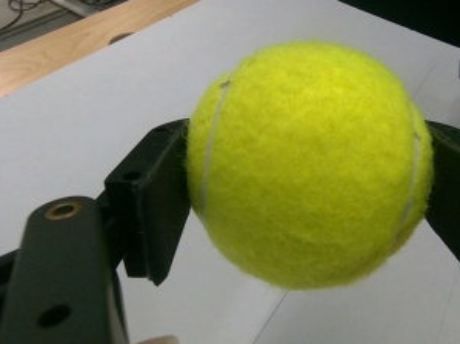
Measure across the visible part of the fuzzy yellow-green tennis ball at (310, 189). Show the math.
Actual size ≈ 5.3 cm
Edges: (310, 42), (310, 287)
Size in pixels = 287 - 42 = 245 px
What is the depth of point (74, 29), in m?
0.409
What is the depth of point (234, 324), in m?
0.197
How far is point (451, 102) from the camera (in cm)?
36.5
